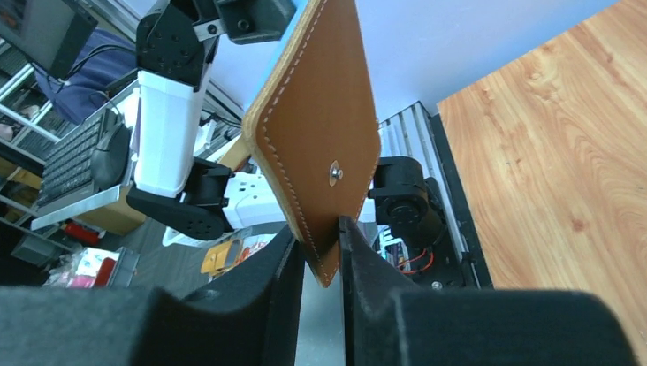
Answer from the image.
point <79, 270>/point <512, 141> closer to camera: point <512, 141>
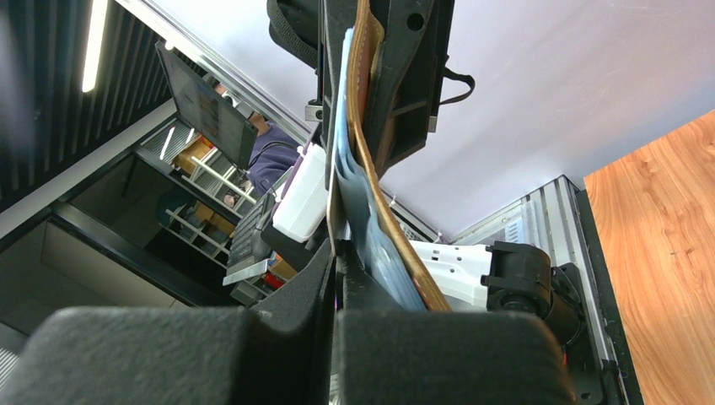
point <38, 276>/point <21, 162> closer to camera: point <21, 162>
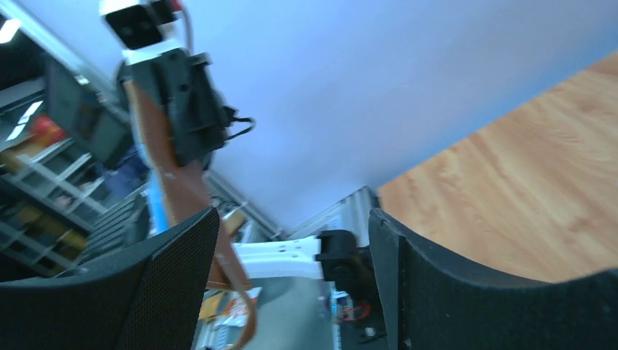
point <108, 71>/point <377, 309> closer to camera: point <377, 309>
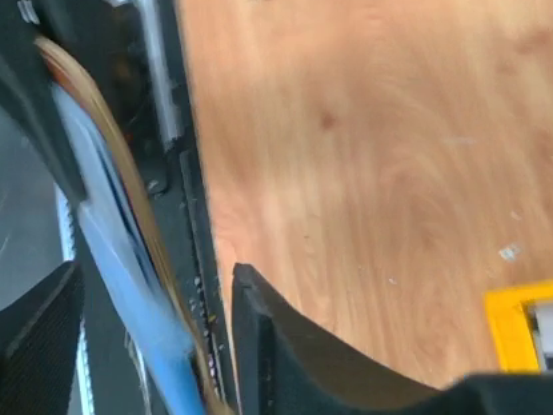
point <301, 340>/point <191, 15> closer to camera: point <301, 340>
